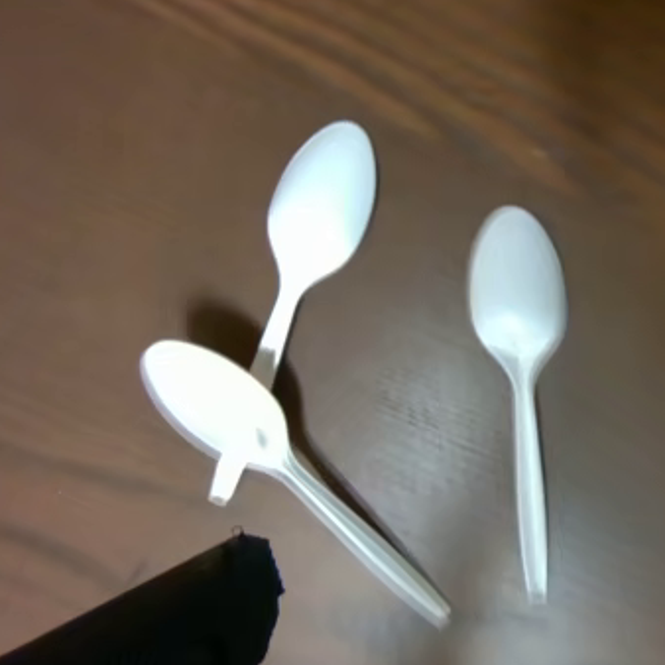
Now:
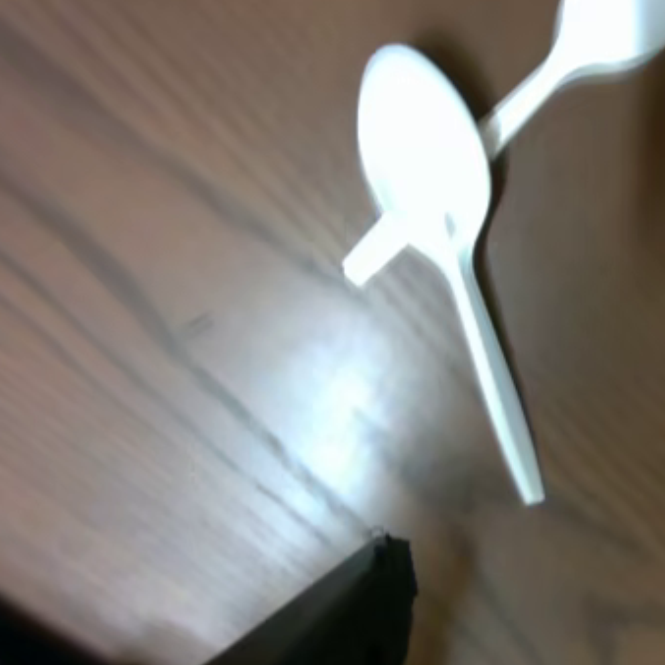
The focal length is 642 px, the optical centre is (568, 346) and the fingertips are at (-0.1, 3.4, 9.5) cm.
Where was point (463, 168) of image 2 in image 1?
[247, 398]
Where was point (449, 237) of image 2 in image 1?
[264, 447]
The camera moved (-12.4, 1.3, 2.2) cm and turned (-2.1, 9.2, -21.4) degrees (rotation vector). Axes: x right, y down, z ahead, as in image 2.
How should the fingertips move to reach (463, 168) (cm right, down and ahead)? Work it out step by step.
In image 1: (247, 398)
Lens distortion: small
Corrected for the turn = (247, 398) rotated by (2.1, -9.2, 21.4) degrees = (116, 225)
Parallax in x = 116 - 463 = -347 px
Pixels from centre = 116 - 568 = -452 px
Depth = (focal length * move right - pixels from centre * move ahead) / parallax = (642 * (-12.4) - (-452) * 2.2) / (-347) = (-7960.8 - (-994.4)) / (-347) = -6966.4 / (-347) = 20.1 cm
Right of the camera = (x - centre x) * depth / focal length = (463 - 568) * 20.1 / 642 = -3.3 cm
Down from the camera = (y - centre y) * depth / focal length = (168 - 346) * 20.1 / 642 = -5.6 cm
Offset = (right, down, depth) - fingertips = (-3.3, -5.6, 20.1) - (-0.1, 3.4, 9.5) = (-3.2, -9.0, 10.6) cm
Between the fingers? no
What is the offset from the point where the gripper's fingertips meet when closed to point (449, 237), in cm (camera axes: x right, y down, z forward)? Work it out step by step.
In image 1: (264, 447)
Lens distortion: small
Corrected for the turn = (264, 447) rotated by (2.1, -9.2, 21.4) degrees = (115, 283)
Parallax in x = 115 - 449 = -334 px
Pixels from centre = 115 - 568 = -453 px
Depth = (focal length * move right - pixels from centre * move ahead) / parallax = (642 * (-12.4) - (-453) * 2.2) / (-334) = (-7960.8 - (-996.6)) / (-334) = -6964.2 / (-334) = 20.9 cm
Right of the camera = (x - centre x) * depth / focal length = (449 - 568) * 20.9 / 642 = -3.9 cm
Down from the camera = (y - centre y) * depth / focal length = (237 - 346) * 20.9 / 642 = -3.5 cm
Offset = (right, down, depth) - fingertips = (-3.9, -3.5, 20.9) - (-0.1, 3.4, 9.5) = (-3.8, -6.9, 11.4) cm
Between the fingers? no
